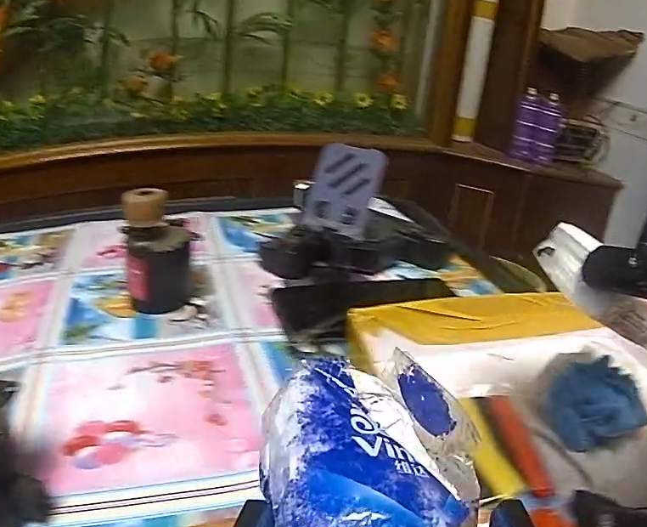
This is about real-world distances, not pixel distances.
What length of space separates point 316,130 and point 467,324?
3.638 ft

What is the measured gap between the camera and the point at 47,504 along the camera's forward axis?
0.706 ft

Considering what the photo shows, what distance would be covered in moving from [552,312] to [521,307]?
3.0 centimetres

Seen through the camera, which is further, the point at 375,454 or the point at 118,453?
the point at 118,453

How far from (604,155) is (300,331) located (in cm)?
160.3

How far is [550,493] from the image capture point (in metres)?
0.215

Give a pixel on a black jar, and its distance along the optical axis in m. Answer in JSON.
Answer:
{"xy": [154, 266], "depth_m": 0.384}

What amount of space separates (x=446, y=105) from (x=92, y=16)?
3.252ft

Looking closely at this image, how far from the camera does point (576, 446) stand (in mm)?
256

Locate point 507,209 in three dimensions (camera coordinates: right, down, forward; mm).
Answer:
(524, -170, 1448)

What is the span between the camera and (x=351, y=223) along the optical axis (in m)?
0.436

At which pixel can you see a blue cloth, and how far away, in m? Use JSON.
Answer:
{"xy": [595, 393], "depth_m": 0.253}

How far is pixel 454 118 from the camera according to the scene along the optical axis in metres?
1.453

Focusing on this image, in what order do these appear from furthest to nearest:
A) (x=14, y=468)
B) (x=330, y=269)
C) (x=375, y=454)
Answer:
(x=330, y=269)
(x=14, y=468)
(x=375, y=454)

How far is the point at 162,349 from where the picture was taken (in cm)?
35.2

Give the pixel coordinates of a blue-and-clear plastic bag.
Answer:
(370, 508)

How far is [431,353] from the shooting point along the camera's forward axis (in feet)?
1.149

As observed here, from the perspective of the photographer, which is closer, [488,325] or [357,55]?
[488,325]

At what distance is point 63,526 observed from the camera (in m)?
0.204

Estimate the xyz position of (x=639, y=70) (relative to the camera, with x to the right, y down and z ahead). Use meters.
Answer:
(0.985, -0.688, 1.403)
